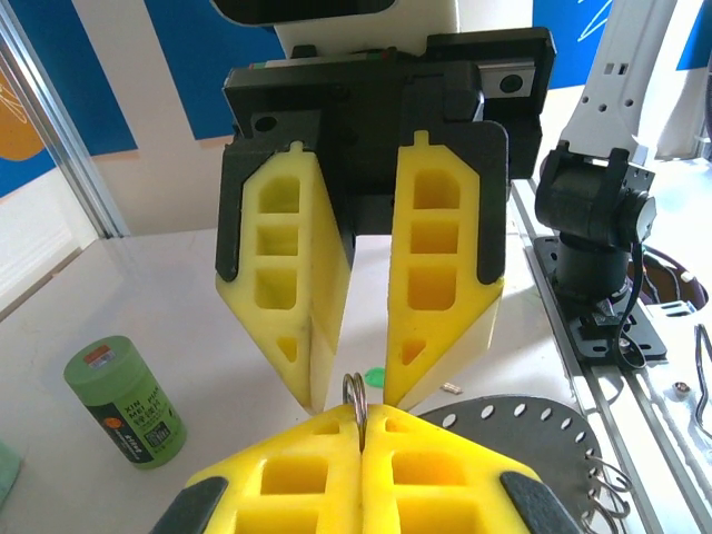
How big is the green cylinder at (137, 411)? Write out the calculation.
Actual span ≈ 11.5 cm
Edges: (87, 347), (172, 457)
Apparent span = √((172 − 87)² + (457 − 347)²) = 139 px
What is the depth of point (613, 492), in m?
0.277
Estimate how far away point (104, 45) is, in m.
0.676
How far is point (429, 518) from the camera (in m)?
0.059
